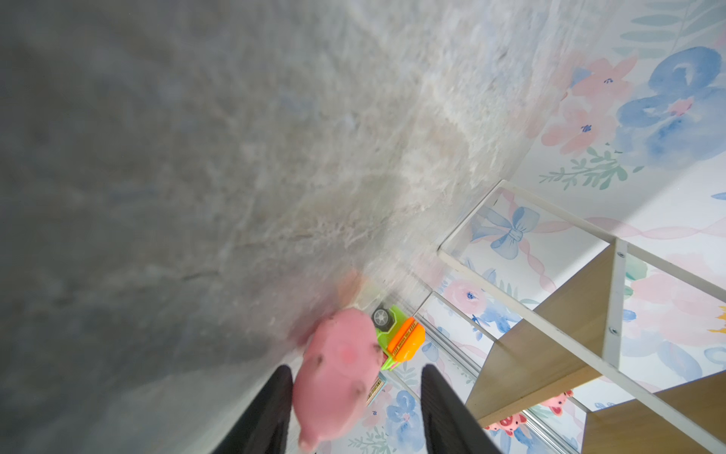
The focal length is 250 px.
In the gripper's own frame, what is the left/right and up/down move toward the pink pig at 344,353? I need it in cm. left by 0.4, up by 0.5
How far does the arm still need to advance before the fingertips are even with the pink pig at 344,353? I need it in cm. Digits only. 0.6
